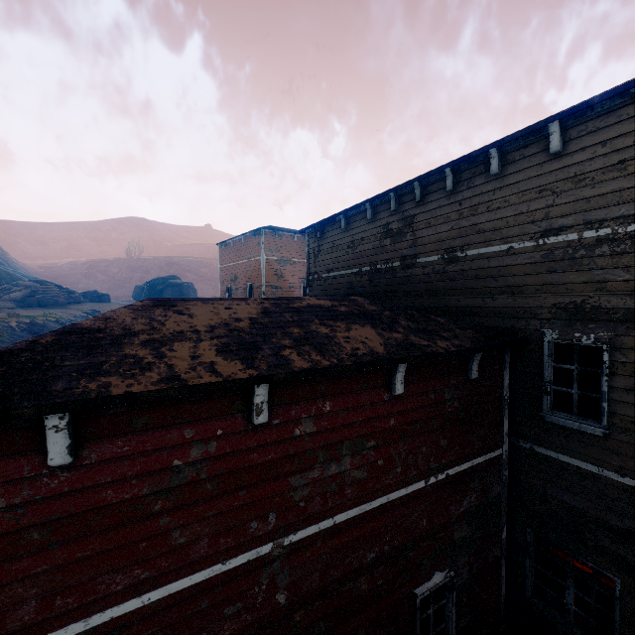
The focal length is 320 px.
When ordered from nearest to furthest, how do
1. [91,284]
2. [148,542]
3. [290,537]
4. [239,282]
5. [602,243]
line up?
[148,542] → [290,537] → [602,243] → [239,282] → [91,284]

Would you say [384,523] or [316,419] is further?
[384,523]

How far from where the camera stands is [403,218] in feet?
29.7

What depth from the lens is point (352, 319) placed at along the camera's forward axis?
544cm

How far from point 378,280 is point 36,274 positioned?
89.3 m

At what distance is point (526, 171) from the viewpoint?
621 cm

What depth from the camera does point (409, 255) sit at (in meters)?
8.90

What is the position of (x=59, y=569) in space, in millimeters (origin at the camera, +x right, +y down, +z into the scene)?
(-2274, 2213, 2793)

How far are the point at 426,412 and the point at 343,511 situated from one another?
1.92 m

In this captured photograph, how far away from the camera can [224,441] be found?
11.4ft

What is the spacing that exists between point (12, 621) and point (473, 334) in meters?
6.62

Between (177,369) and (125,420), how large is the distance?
2.06 ft

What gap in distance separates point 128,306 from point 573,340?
7266mm

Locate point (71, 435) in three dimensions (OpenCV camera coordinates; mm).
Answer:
(-2135, 1022, 2760)

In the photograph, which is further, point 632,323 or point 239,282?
point 239,282

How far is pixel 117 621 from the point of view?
119 inches

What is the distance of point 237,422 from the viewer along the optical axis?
354 centimetres

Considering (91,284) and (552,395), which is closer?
(552,395)

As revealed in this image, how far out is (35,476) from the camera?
8.83 ft

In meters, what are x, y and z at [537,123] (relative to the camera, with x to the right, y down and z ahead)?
(4.00, -3.53, 5.79)

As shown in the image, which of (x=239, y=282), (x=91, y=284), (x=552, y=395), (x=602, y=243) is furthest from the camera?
(x=91, y=284)

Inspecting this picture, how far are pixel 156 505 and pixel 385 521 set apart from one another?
10.6 feet

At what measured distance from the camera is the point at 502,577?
6277mm
